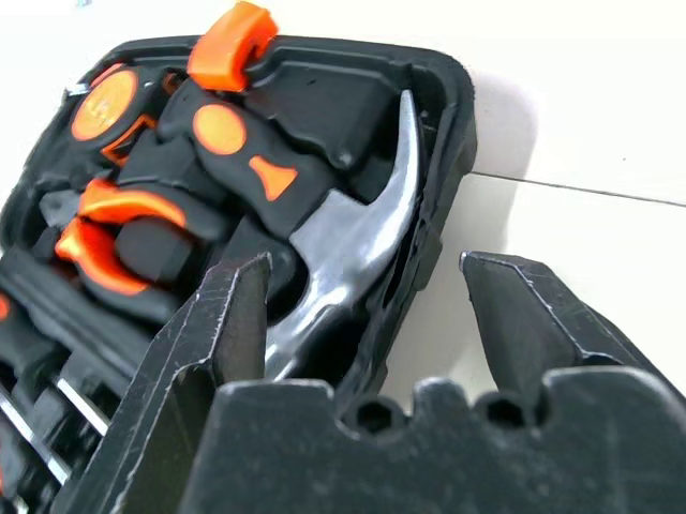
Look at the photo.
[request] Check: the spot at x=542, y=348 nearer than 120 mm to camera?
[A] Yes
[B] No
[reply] [A]
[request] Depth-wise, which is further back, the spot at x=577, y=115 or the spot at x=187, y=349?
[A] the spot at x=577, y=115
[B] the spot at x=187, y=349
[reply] [A]
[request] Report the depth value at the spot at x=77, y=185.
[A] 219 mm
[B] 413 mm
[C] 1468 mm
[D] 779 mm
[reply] [A]
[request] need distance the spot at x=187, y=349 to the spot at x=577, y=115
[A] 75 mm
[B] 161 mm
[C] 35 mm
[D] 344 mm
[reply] [B]
